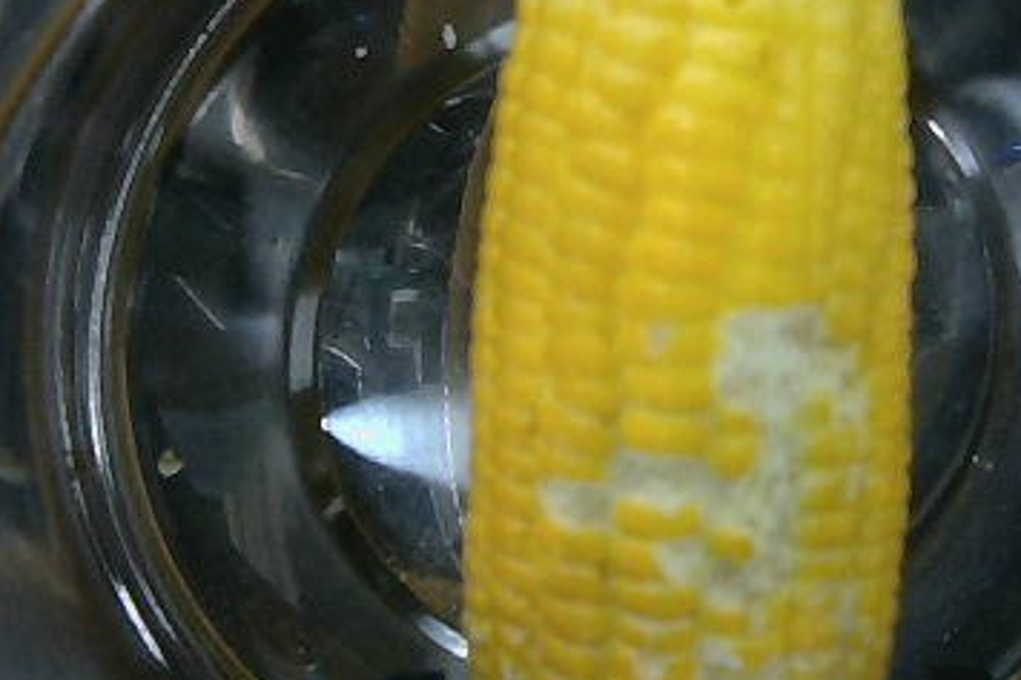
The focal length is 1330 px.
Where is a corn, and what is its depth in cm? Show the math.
Location: (689, 497)
Edge pixels: (480, 257), (910, 268)
Size in the image = √((910 − 480)² + (268 − 257)²) = 430 px
Actual size ≈ 4.7 cm
Distance = focal length × actual size ÷ size in the image = 1330 × 4.7 ÷ 430 = 14.5 cm
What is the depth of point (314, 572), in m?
0.242
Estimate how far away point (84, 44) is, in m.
0.162
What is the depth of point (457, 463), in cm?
24.5
